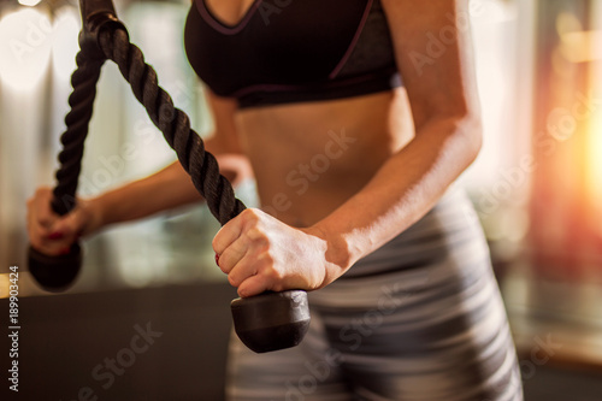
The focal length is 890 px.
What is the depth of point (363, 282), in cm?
105.4
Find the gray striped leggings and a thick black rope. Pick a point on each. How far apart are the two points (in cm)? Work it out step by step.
Gray striped leggings: at (397, 326), depth ≈ 103.5 cm
Thick black rope: at (171, 124), depth ≈ 83.8 cm
Gap in the image plane ≈ 32.0 cm
Depth gap = 103.5 - 83.8 = 19.7 cm
Total distance = √(gap in the image plane² + depth gap²) = √(32.0² + 19.7²) = 37.6 cm
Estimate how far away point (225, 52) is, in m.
1.084
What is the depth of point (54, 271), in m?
1.102
